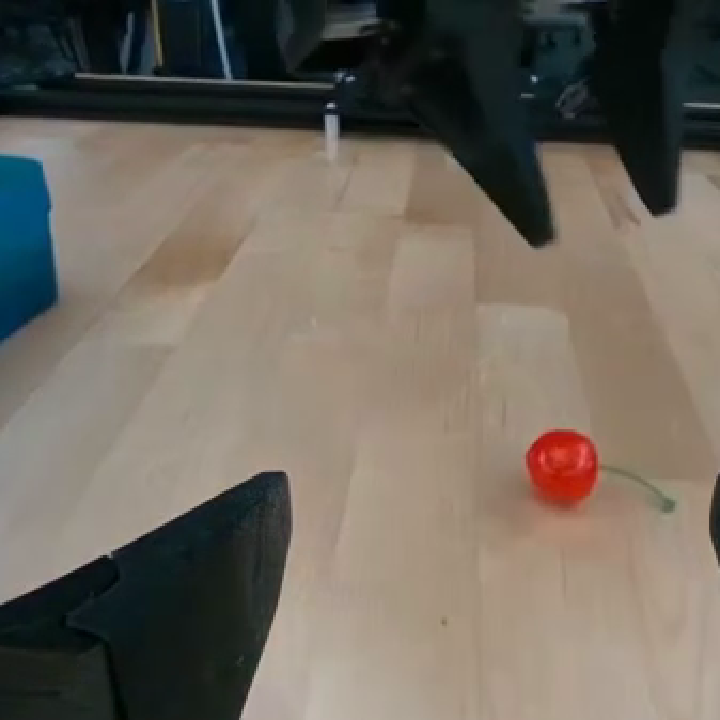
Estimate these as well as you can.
Q: Forward gap along the approach axis between gripper tips and the small red round toy fruit at pixel x=562, y=458 (inches)?
A: 4.7
Q: left or right for the small red round toy fruit at pixel x=562, y=458
A: right
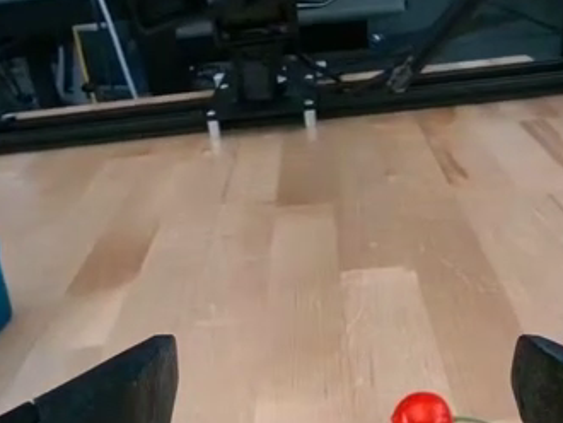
Q: Forward gap along the approach axis between gripper tips and the small red round toy fruit at pixel x=423, y=422 (inches)?
A: 3.7
Q: left or right for the small red round toy fruit at pixel x=423, y=422
A: right
